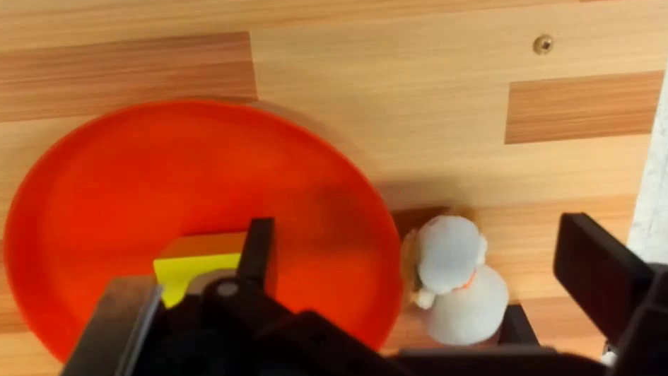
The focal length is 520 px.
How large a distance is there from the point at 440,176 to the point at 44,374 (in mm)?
259

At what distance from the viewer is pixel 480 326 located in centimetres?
24.8

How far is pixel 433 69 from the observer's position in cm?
22.6

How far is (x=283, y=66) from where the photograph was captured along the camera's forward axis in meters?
0.23

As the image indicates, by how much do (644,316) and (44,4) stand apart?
233 millimetres

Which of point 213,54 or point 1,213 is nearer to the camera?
point 213,54

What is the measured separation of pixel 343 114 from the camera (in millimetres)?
235

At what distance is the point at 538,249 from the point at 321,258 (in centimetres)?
11.2

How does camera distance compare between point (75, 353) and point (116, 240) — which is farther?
point (116, 240)

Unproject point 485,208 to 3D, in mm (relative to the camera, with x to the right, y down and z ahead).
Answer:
(75, 10, 258)

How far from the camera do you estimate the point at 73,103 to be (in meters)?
0.23

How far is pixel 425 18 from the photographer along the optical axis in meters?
0.22

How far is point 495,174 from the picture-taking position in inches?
9.81

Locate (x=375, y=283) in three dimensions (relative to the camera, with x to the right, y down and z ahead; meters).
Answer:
(0.021, 0.049, 0.265)

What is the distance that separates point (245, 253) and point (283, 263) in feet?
0.46

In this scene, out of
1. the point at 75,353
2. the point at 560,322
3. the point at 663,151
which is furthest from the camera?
the point at 663,151

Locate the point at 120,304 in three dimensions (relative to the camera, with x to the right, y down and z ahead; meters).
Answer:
(-0.042, 0.023, 0.102)

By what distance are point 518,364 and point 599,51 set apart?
0.578 ft

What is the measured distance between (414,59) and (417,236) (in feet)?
0.26

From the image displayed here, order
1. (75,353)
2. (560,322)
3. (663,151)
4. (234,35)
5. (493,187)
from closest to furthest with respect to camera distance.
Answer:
(75,353) → (234,35) → (493,187) → (560,322) → (663,151)

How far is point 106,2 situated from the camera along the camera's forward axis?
212 millimetres

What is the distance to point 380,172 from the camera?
249 millimetres

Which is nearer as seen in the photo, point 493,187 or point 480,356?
point 480,356
